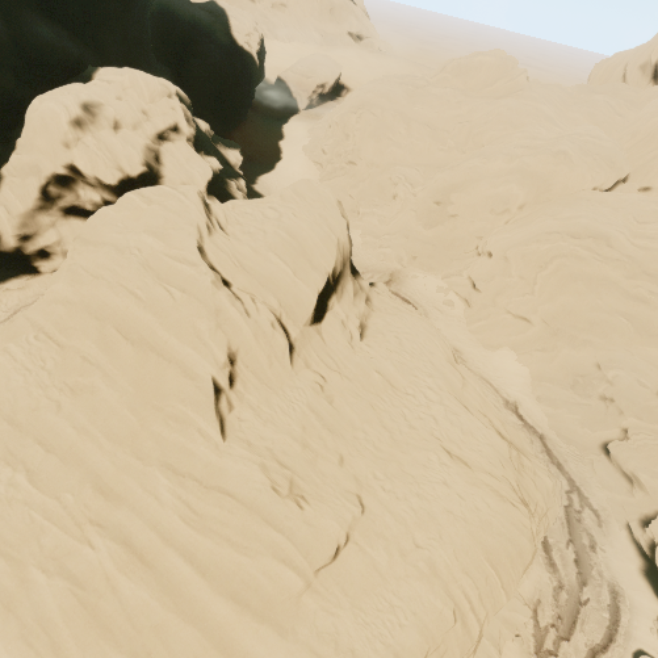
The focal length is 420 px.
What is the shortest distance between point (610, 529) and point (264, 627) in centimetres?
2145

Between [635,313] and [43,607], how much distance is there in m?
33.6

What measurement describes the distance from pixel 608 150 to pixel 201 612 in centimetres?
4118

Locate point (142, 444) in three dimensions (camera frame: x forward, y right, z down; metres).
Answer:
(13.29, -6.12, 3.80)

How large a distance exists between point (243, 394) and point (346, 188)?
125 ft

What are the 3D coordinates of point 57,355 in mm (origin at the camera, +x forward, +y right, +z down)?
(14840, -9870, 980)

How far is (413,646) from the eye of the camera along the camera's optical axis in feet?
37.4

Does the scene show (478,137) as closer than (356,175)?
Yes

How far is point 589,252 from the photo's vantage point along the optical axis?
29270 mm

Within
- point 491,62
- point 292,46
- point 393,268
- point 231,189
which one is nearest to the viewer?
point 231,189

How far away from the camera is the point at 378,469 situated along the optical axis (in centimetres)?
1496

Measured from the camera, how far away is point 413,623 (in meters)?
11.7

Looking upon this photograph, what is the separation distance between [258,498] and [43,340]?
10129 mm

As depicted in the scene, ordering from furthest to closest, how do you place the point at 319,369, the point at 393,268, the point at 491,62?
the point at 491,62
the point at 393,268
the point at 319,369

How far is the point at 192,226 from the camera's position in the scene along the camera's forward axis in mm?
16796

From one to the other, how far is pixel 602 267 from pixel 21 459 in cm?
3309

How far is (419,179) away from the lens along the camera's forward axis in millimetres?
42576

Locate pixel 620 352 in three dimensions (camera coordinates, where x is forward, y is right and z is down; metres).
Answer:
(27.29, 18.43, 1.60)

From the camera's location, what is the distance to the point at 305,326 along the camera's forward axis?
59.9ft

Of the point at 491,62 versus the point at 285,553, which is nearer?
the point at 285,553

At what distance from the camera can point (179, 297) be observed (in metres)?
15.1

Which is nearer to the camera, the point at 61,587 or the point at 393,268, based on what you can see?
the point at 61,587

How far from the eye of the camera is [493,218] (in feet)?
120
